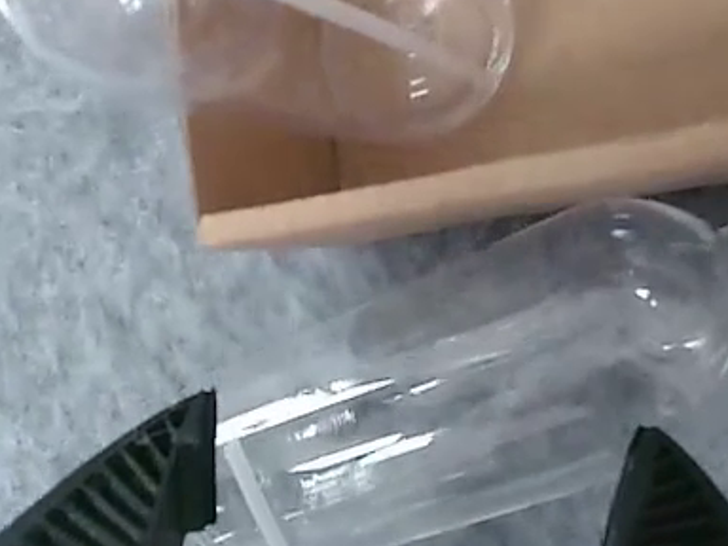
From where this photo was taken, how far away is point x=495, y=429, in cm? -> 18.6 centimeters
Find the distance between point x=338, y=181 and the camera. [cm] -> 20.4 centimeters
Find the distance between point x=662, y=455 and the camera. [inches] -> 4.8 inches
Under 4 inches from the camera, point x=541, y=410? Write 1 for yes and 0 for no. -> 0
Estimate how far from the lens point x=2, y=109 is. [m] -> 0.255 meters
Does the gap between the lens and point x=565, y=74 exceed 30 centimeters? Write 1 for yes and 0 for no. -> 0
